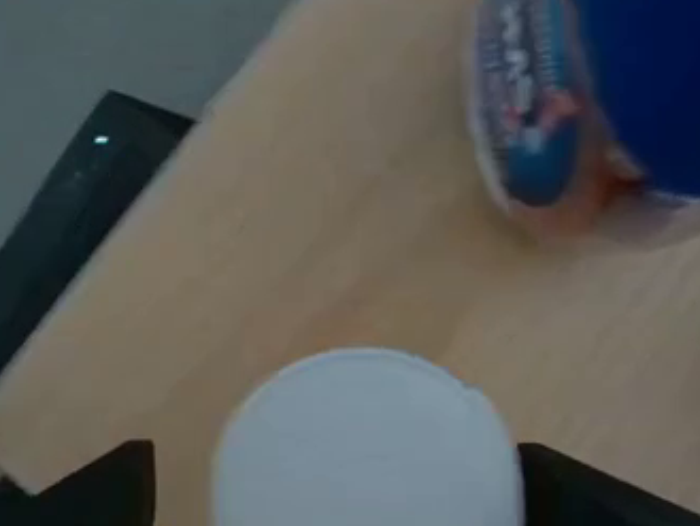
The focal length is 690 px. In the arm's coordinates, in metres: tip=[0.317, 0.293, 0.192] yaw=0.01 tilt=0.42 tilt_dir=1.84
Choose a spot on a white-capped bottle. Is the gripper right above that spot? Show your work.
White-capped bottle: at (367, 501)
Spot straight below the gripper: (347, 480)
Gap right in the image ≈ 0.003 m
Gap up in the image ≈ -0.001 m
Image right, in the arm's axes = (cos(yaw), sin(yaw)) = (cos(0.01), sin(0.01)) = (1.000, 0.010)
Image up, in the arm's axes = (-sin(yaw), cos(yaw)) = (-0.010, 1.000)
Move = gap right · image right + gap up · image up = 0.003 · (1.000, 0.010) + (-0.001) · (-0.010, 1.000) = (0.003, -0.001) m
Goal = tip + move = (0.317, 0.293) + (0.003, -0.001) = (0.320, 0.292) m
Length of the move = √(0.003² + (-0.001)²) = 0.003 m
Lined up (within 0.02 m)? 0.003 < 0.02, so yes
